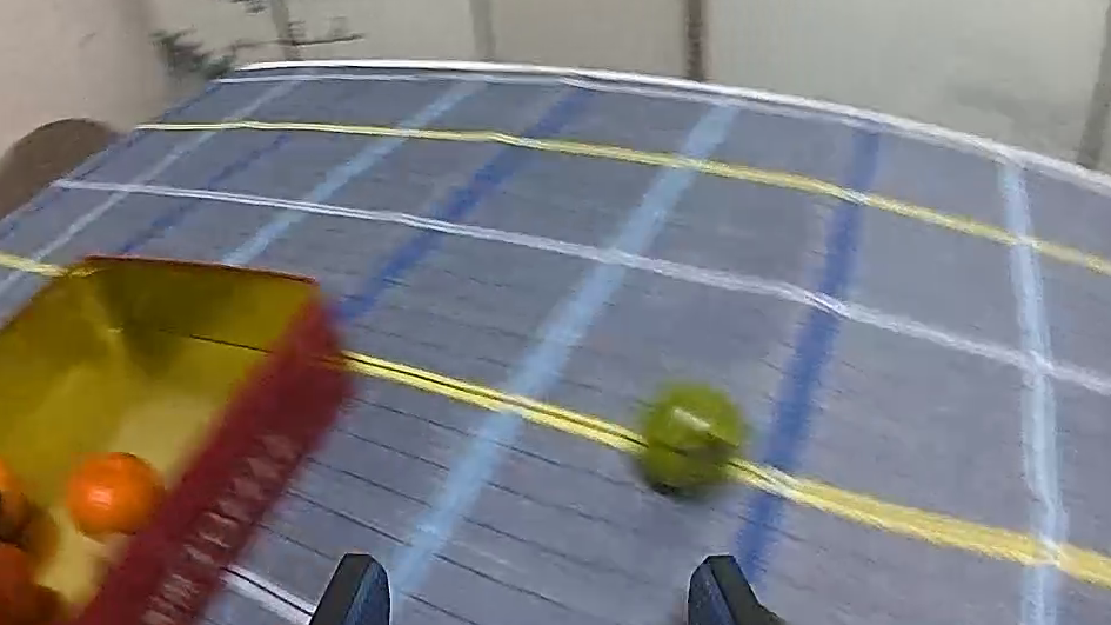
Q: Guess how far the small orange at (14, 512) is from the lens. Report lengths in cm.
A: 24.9
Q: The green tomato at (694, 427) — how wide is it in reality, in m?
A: 0.033
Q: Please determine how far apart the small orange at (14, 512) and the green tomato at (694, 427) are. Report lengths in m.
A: 0.278
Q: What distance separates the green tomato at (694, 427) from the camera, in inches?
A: 8.8
